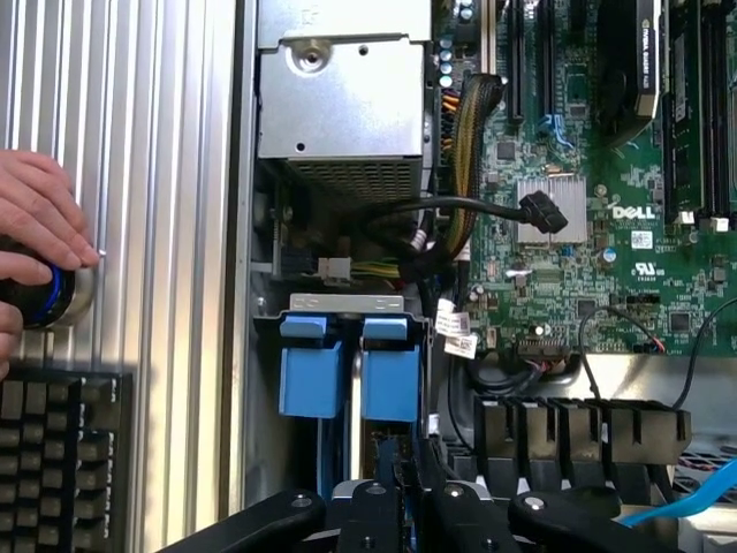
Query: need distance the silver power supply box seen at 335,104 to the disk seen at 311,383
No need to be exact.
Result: They're about 107 mm apart.
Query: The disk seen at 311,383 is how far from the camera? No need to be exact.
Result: It's about 175 mm away.
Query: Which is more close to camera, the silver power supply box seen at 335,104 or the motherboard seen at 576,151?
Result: The silver power supply box is nearer.
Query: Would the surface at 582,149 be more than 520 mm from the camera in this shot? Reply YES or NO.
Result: NO.
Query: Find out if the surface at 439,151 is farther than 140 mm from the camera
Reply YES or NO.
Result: YES.
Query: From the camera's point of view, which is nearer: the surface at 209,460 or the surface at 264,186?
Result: The surface at 264,186 is in front.
